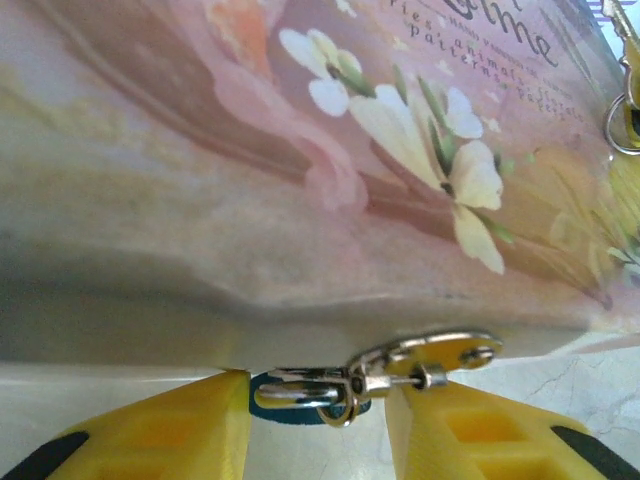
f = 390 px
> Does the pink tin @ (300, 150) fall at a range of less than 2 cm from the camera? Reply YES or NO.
NO.
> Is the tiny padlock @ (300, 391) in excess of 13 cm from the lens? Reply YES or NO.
NO.
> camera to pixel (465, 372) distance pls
16.1 cm.
